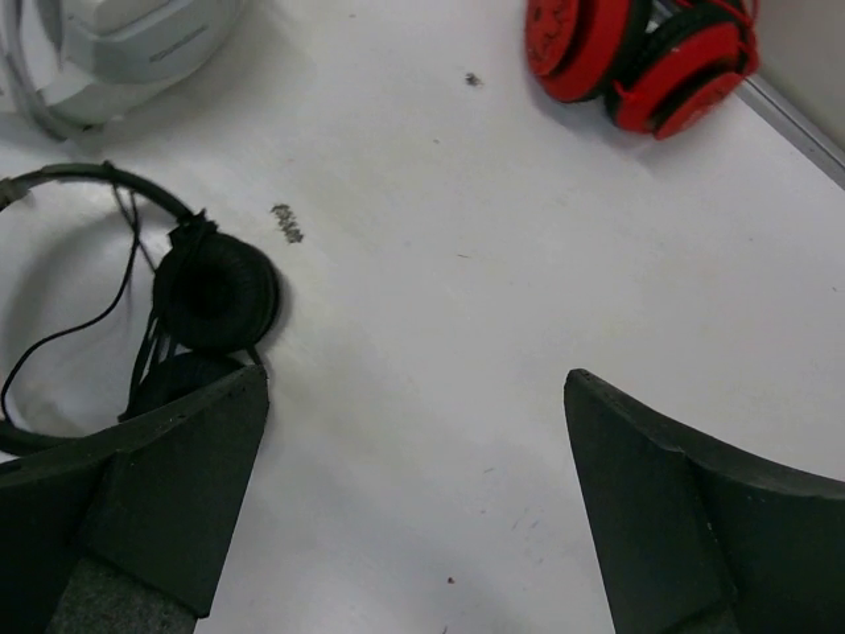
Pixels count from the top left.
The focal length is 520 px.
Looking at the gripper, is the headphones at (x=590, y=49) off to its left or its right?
right
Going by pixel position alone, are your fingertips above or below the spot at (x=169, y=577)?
above
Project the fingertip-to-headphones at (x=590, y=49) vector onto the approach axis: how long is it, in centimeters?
24.5 cm
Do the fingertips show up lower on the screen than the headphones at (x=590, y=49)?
yes
